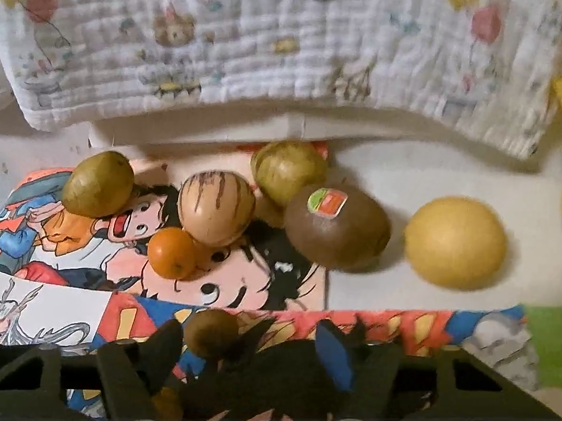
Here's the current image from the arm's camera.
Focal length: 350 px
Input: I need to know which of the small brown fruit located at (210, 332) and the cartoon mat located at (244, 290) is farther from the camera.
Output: cartoon mat
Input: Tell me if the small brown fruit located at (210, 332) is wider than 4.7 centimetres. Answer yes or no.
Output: No
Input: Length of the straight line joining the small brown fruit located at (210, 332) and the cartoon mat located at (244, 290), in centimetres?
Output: 4.8
